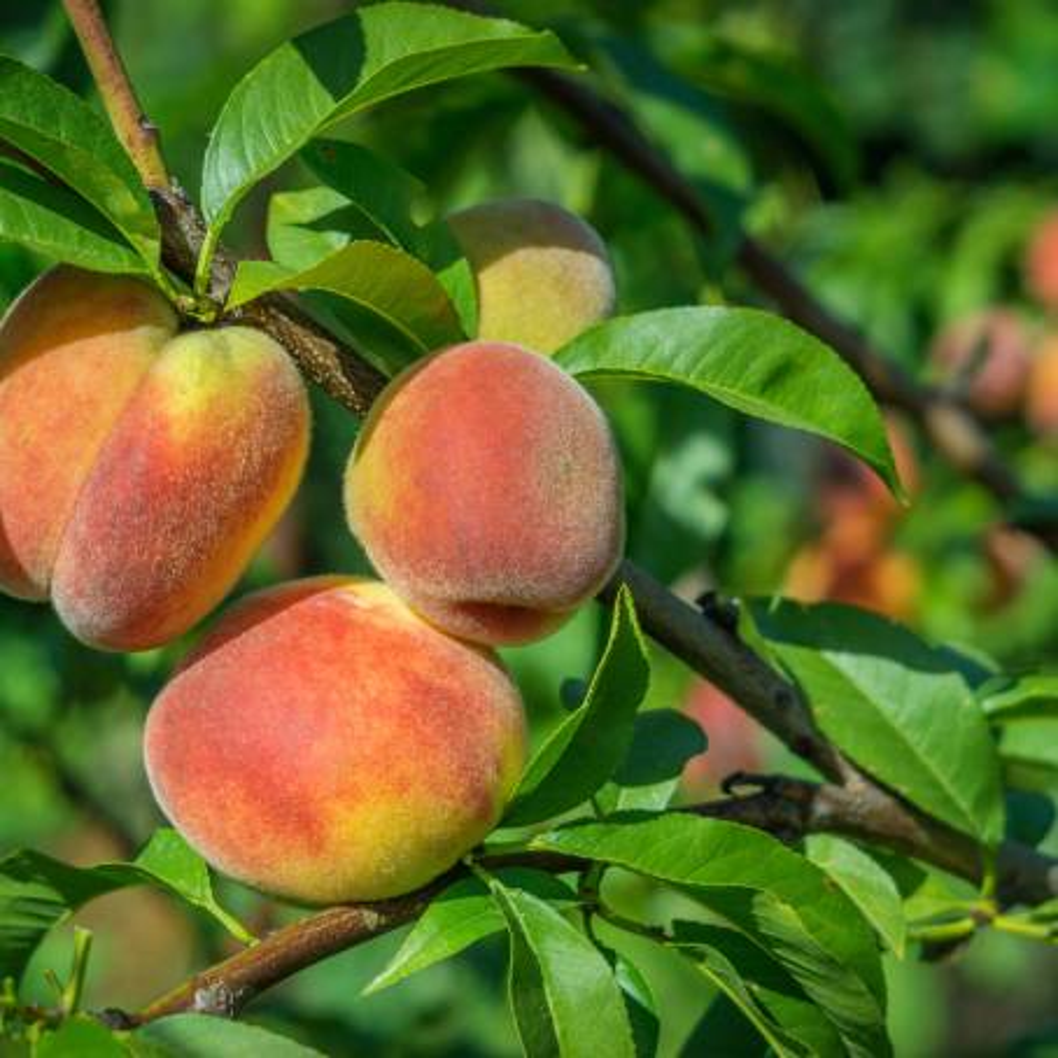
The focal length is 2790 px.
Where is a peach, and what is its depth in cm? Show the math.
Pixel: (336, 742)
Edge pixels: (145, 742), (523, 746)
Apparent size = √((523 - 145)² + (746 - 742)²) = 378 px
Physical size ≈ 7.3 cm
Distance = focal length · physical size / apparent size = 2790 · 7.3 / 378 = 53.9 cm
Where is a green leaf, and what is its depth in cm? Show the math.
Pixel: (742, 371)
Edge pixels: (586, 332), (879, 415)
Apparent size = √((879 - 586)² + (415 - 332)²) = 305 px
Physical size ≈ 6.2 cm
Distance = focal length · physical size / apparent size = 2790 · 6.2 / 305 = 56.7 cm
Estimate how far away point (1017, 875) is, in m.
0.64
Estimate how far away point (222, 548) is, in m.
0.54
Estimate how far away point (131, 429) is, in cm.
53.6
